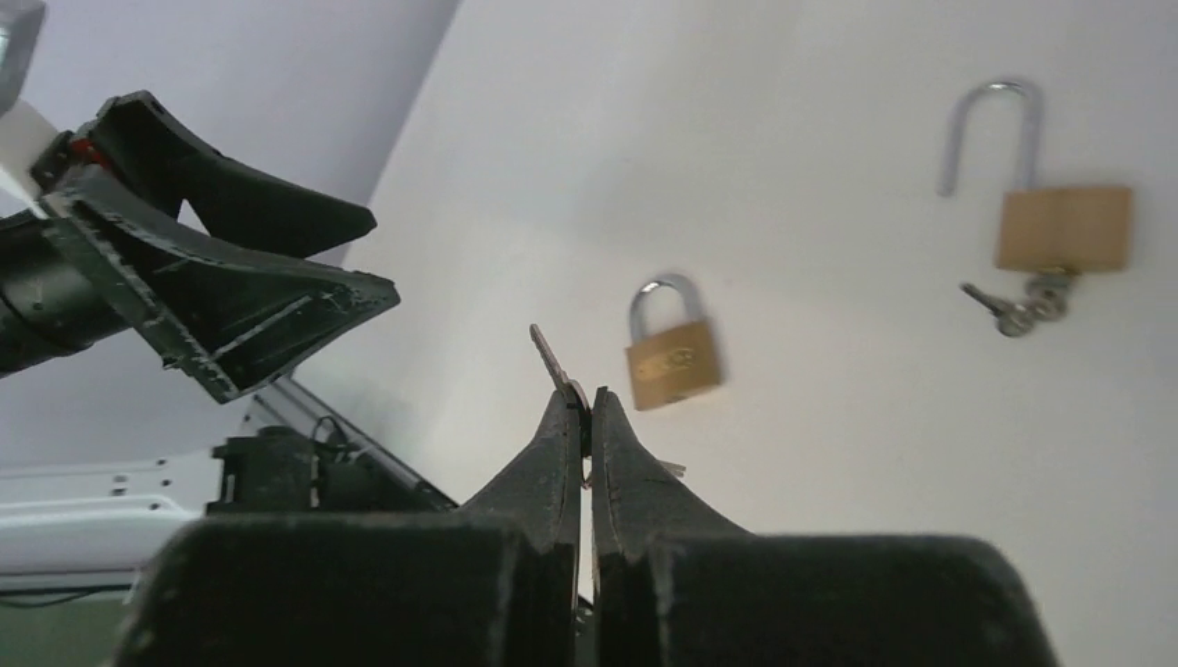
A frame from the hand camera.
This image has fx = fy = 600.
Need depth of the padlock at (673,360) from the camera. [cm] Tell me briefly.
It's roughly 43.8 centimeters from the lens.

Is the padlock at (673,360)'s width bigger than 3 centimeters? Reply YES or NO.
YES

